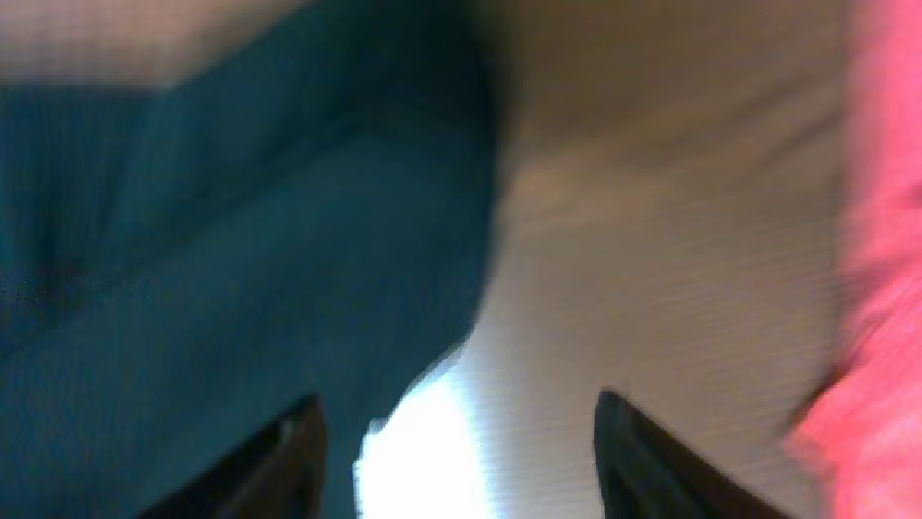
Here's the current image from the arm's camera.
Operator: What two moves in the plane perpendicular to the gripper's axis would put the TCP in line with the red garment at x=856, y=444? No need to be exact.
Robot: 17 centimeters right, then 9 centimeters down.
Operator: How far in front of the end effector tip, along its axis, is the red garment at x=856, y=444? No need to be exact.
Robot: 8 centimeters.
